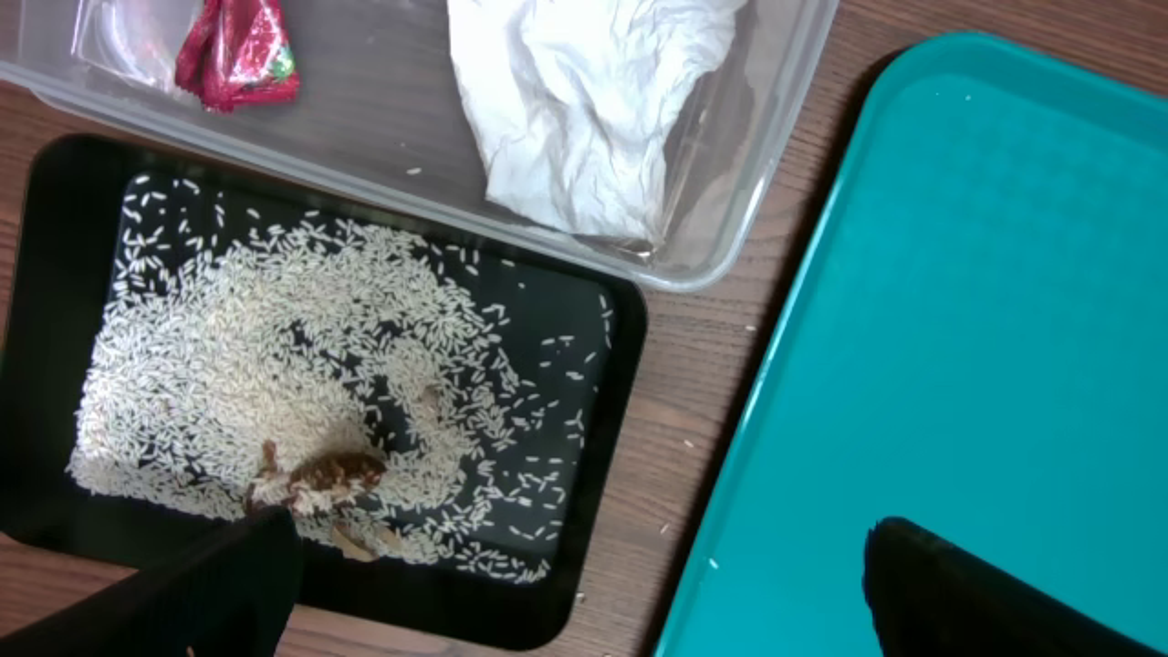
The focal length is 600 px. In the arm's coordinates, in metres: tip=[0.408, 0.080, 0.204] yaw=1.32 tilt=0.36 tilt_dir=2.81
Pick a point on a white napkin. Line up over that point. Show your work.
White napkin: at (577, 70)
Where the gripper would land: (571, 358)
Offset right in the picture ≈ 0.002 m
Offset up in the picture ≈ 0.130 m
Picture right, in the arm's axes = (cos(yaw), sin(yaw)) = (cos(1.32), sin(1.32)) = (0.248, 0.969)
Picture up, in the arm's axes = (-sin(yaw), cos(yaw)) = (-0.969, 0.248)
Move = offset right × picture right + offset up × picture up = 0.002 × (0.248, 0.969) + 0.130 × (-0.969, 0.248) = (-0.125, 0.034) m
Goal = tip + move = (0.408, 0.080) + (-0.125, 0.034) = (0.283, 0.114) m
Distance to move = √((-0.125)² + 0.034²) = 0.130 m
Already lined up (within 0.02 m)? 0.130 ≥ 0.02, so no
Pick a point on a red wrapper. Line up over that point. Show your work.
Red wrapper: at (238, 64)
Where the gripper would land: (571, 358)
Offset right in the picture ≈ -0.149 m
Offset up in the picture ≈ 0.134 m
Picture right, in the arm's axes = (cos(yaw), sin(yaw)) = (cos(1.32), sin(1.32)) = (0.248, 0.969)
Picture up, in the arm's axes = (-sin(yaw), cos(yaw)) = (-0.969, 0.248)
Move = offset right × picture right + offset up × picture up = -0.149 × (0.248, 0.969) + 0.134 × (-0.969, 0.248) = (-0.167, -0.111) m
Goal = tip + move = (0.408, 0.080) + (-0.167, -0.111) = (0.241, -0.031) m
Distance to move = √((-0.167)² + (-0.111)²) = 0.201 m
Already lined up (within 0.02 m)? 0.201 ≥ 0.02, so no
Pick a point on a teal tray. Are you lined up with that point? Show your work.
Teal tray: at (959, 402)
Where the gripper would land: (571, 358)
Offset right in the picture ≈ 0.203 m
Offset up in the picture ≈ -0.023 m
Picture right, in the arm's axes = (cos(yaw), sin(yaw)) = (cos(1.32), sin(1.32)) = (0.248, 0.969)
Picture up, in the arm's axes = (-sin(yaw), cos(yaw)) = (-0.969, 0.248)
Move = offset right × picture right + offset up × picture up = 0.203 × (0.248, 0.969) + (-0.023) × (-0.969, 0.248) = (0.073, 0.191) m
Goal = tip + move = (0.408, 0.080) + (0.073, 0.191) = (0.481, 0.271) m
Distance to move = √(0.073² + 0.191²) = 0.204 m
Lined up (within 0.02 m)? 0.204 ≥ 0.02, so no
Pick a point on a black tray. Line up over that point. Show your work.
Black tray: at (431, 599)
Where the gripper would land: (571, 358)
Offset right in the picture ≈ -0.075 m
Offset up in the picture ≈ -0.131 m
Picture right, in the arm's axes = (cos(yaw), sin(yaw)) = (cos(1.32), sin(1.32)) = (0.248, 0.969)
Picture up, in the arm's axes = (-sin(yaw), cos(yaw)) = (-0.969, 0.248)
Move = offset right × picture right + offset up × picture up = -0.075 × (0.248, 0.969) + (-0.131) × (-0.969, 0.248) = (0.108, -0.105) m
Goal = tip + move = (0.408, 0.080) + (0.108, -0.105) = (0.516, -0.025) m
Distance to move = √(0.108² + (-0.105)²) = 0.151 m
Already lined up (within 0.02 m)? 0.151 ≥ 0.02, so no
